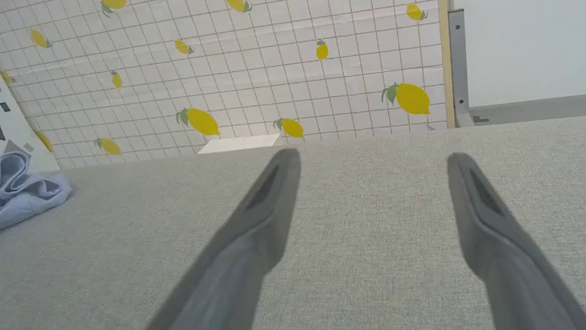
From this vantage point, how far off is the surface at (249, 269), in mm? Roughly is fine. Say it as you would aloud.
Eighty-one millimetres
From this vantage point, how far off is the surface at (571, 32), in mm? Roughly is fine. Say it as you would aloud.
Eight hundred fifty-one millimetres
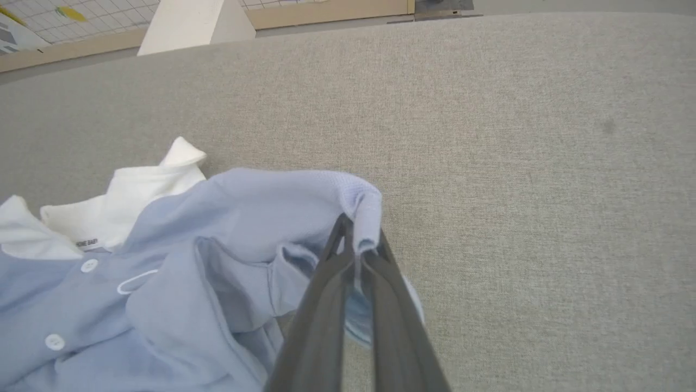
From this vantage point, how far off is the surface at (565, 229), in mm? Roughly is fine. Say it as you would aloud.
One hundred seventy-two millimetres
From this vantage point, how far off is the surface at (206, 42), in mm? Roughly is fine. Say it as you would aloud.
Six hundred twenty-five millimetres
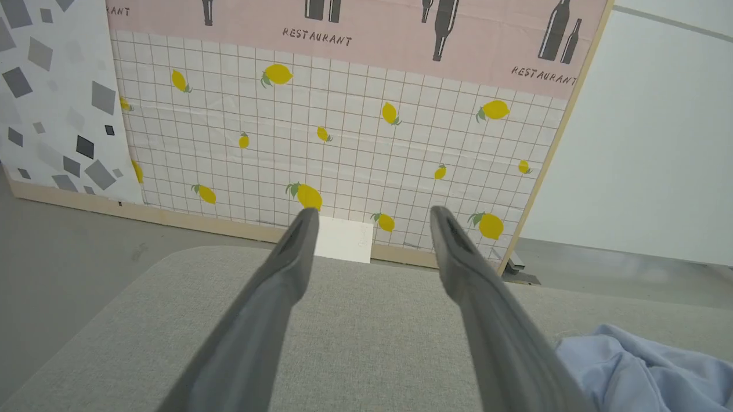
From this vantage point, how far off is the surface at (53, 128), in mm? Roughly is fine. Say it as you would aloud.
Eight hundred thirty-eight millimetres
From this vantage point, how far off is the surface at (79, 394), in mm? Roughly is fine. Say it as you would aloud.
Two hundred twenty-one millimetres
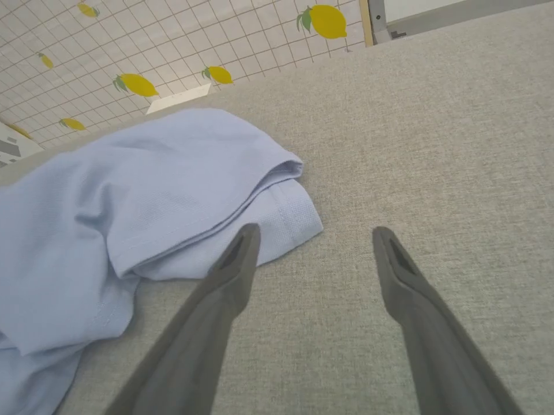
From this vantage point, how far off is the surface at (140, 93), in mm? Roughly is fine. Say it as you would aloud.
Nine hundred twenty-seven millimetres
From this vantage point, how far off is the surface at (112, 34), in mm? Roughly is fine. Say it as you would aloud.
Seven hundred seventy-nine millimetres
